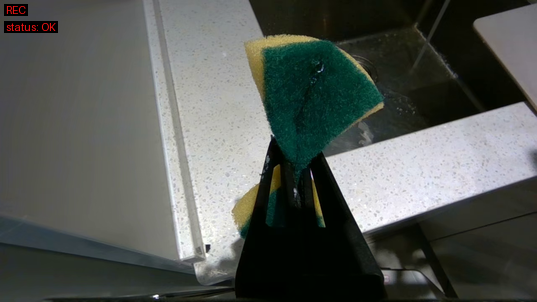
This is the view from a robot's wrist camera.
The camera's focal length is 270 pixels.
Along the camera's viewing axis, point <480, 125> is 35.4 cm out.
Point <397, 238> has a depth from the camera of 100.1 cm.
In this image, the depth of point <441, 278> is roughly 92.2 cm.
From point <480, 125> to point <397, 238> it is 75.9 cm.
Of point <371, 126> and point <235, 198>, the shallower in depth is point <235, 198>.
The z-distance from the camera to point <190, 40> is 43.2 cm.
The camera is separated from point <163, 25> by 44.4 cm.
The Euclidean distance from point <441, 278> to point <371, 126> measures 69.9 cm.
